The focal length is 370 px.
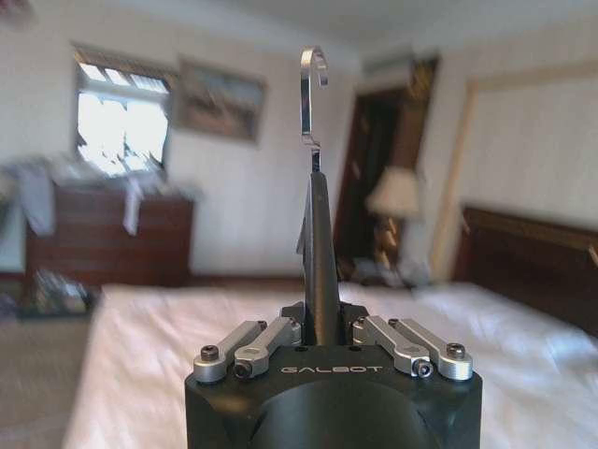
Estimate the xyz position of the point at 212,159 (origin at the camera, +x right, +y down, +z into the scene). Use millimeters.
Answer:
(-842, -653, 3481)

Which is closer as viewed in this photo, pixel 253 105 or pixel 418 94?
pixel 418 94

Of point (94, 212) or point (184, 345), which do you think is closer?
point (184, 345)

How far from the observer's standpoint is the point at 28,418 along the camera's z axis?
154.5 centimetres

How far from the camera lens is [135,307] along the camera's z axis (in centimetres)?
137.6

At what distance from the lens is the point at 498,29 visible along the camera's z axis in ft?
7.771

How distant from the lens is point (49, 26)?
8.982ft

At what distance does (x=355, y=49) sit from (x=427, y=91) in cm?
122.6

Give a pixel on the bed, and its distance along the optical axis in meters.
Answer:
[157, 351], 1.123 meters

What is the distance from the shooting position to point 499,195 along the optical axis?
2.285 metres

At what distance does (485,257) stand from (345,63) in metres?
2.533

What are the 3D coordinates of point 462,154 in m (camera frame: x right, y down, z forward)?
(1.117, -0.513, 2.557)

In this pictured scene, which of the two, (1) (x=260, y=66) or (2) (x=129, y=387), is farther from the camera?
(1) (x=260, y=66)

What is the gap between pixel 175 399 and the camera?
3.026 ft

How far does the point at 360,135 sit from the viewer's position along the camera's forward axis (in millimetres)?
3841

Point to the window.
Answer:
(121,131)

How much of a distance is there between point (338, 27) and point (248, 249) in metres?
2.313

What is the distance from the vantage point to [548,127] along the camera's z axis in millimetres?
2049

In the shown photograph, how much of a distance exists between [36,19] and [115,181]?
131.6cm

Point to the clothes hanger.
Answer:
[318, 235]
